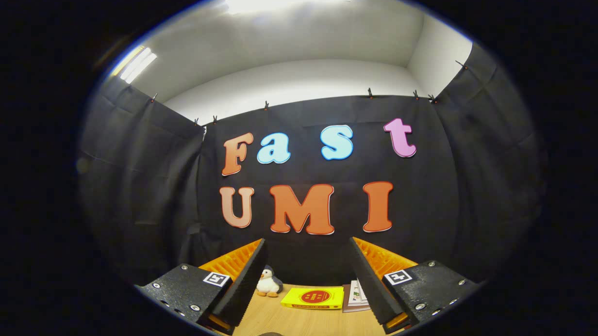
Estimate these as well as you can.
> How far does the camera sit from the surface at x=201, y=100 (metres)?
2.351 metres
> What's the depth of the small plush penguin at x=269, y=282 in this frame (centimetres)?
55.5 centimetres
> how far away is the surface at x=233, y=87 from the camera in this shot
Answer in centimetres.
223.1 centimetres
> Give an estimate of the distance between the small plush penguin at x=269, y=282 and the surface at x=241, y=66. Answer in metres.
3.403 metres
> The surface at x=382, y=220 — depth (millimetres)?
709 millimetres
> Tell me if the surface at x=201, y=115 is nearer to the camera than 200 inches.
yes
